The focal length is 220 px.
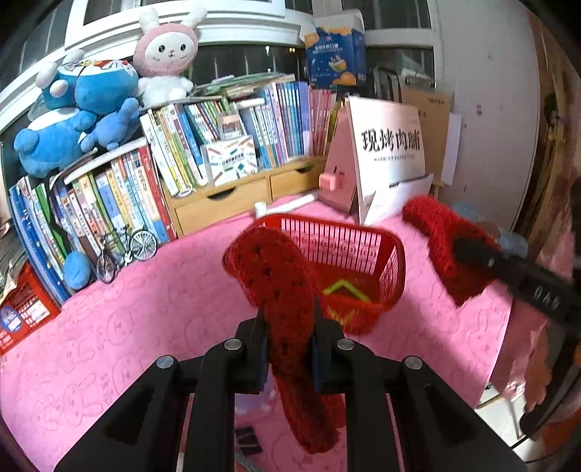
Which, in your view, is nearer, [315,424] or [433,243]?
[315,424]

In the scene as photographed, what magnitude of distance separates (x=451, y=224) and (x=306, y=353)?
16.0 centimetres

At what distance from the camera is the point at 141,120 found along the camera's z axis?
34.1 centimetres

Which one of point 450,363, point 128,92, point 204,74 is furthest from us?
point 204,74

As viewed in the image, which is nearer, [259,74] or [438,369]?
[438,369]

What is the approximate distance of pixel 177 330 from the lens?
0.272 meters

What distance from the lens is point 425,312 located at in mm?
274

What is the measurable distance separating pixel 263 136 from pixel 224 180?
0.145m

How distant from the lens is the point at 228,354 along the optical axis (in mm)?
72

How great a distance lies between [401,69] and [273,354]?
773mm

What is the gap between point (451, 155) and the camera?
463mm

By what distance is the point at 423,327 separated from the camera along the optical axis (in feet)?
0.838

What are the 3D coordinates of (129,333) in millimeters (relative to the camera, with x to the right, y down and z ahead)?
(-250, 138, 260)

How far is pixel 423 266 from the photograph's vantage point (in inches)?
13.84

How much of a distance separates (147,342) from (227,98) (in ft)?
1.729

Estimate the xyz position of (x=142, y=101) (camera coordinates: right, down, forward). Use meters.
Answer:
(-0.347, -0.337, 0.354)

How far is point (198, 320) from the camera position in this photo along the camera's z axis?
0.949ft
